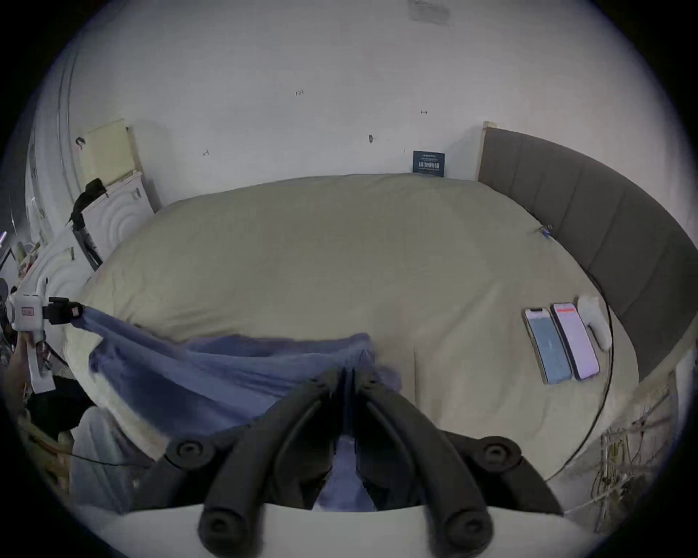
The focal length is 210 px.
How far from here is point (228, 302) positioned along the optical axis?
33.5cm

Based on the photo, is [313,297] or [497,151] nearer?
[313,297]

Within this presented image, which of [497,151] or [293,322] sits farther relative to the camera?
[497,151]

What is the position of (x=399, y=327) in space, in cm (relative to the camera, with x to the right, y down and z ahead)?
(7.2, 6.9, 28.4)

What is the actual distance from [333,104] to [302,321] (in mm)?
1019

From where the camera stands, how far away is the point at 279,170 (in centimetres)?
99.7

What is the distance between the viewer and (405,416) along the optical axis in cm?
6.2

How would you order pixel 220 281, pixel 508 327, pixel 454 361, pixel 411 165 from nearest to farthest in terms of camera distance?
pixel 454 361
pixel 508 327
pixel 220 281
pixel 411 165

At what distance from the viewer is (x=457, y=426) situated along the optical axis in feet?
0.582

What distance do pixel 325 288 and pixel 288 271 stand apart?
0.092 meters

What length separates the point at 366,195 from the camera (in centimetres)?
67.3

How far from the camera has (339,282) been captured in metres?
0.360

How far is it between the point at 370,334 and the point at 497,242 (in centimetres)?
38.7

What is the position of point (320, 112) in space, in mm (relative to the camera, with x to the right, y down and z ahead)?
(-141, -816, 792)

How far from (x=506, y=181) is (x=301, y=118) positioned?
987 millimetres

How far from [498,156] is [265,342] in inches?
42.05

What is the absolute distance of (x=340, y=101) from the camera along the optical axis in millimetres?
751

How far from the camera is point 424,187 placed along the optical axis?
732mm

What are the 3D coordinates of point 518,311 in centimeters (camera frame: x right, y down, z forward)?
(29.0, 5.6, 27.4)

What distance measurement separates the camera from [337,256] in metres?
0.415

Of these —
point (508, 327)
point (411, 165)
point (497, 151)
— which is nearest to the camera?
point (508, 327)

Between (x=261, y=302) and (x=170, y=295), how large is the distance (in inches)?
10.11

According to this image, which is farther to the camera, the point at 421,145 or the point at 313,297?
the point at 421,145
